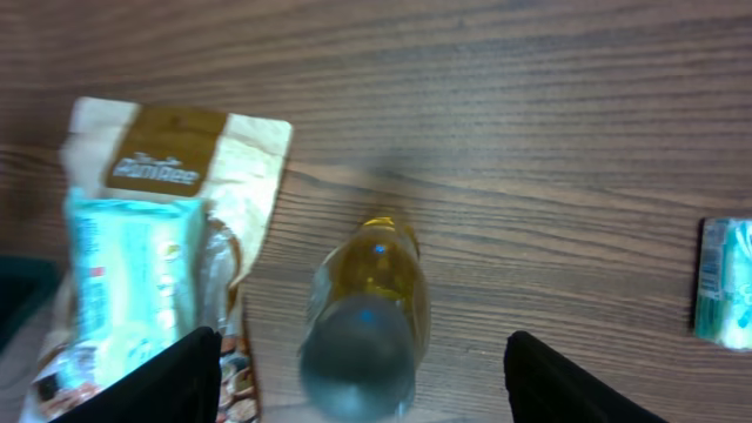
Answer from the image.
Shift the hand to face the brown snack bag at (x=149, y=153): how much over and up or down? Roughly is fine. Adjust 0.15m to the left and 0.00m up.
How far laterally do the gripper fingers have to travel to be aligned with the mint-green packet at (x=724, y=272)? Roughly is fine. About 0.21m to the right.
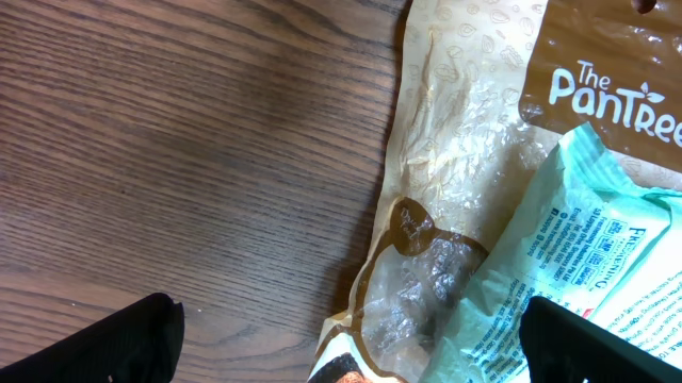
Shift the hand to face the teal packet: how much over and up or down? Roughly is fine. Adjust 0.07m to the right and 0.02m up.
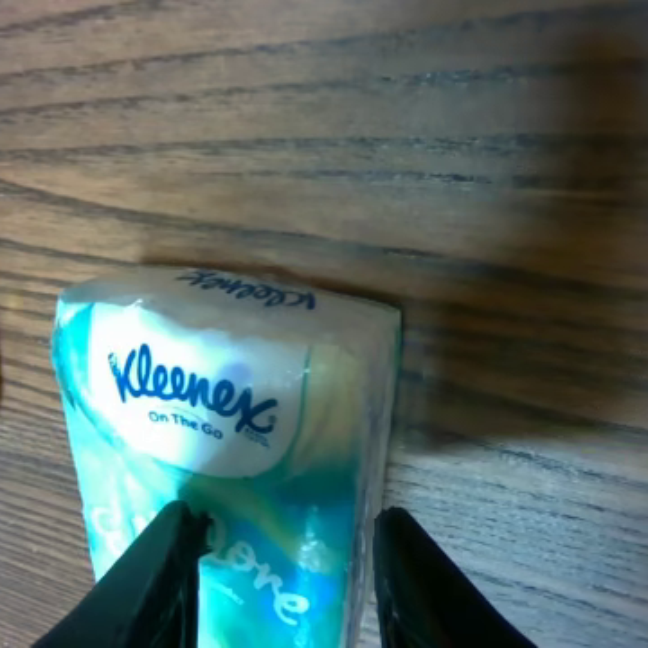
Shift the hand to face the teal packet: how much over and up or down? Roughly is fine. Adjust 0.01m to the left and 0.03m up.
